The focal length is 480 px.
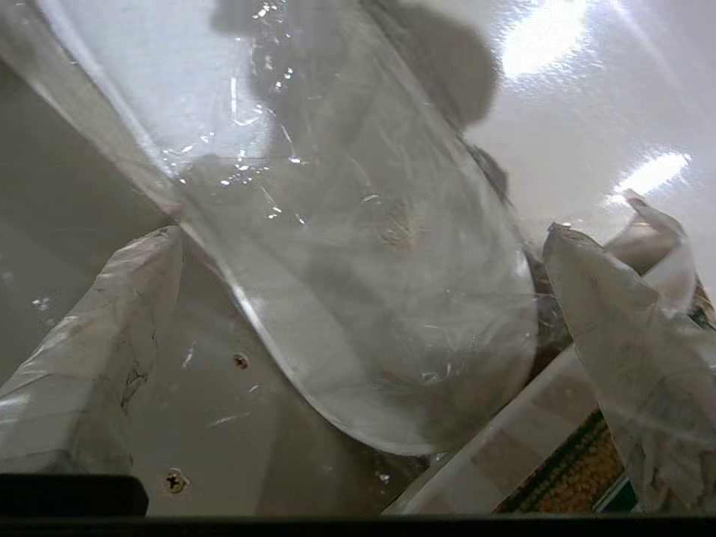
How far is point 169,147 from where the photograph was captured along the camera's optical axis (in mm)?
174

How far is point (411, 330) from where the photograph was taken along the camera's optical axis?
177 millimetres

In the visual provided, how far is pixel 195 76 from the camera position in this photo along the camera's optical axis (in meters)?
0.163

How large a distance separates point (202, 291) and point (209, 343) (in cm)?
2.3

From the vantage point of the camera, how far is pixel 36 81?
20.7 cm

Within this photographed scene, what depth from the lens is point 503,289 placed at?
17.3 centimetres

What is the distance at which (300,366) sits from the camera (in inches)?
7.79

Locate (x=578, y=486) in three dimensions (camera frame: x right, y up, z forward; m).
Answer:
(0.063, -0.063, 0.142)

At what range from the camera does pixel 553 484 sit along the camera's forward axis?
0.466ft

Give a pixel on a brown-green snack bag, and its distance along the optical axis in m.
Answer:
(599, 462), 0.144 m

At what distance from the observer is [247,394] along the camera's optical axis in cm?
20.3

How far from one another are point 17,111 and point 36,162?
2.5 cm

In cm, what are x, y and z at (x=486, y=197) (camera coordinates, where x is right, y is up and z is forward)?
(4.4, 2.4, 16.8)

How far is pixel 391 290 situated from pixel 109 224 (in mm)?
131

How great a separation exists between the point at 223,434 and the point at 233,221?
90mm
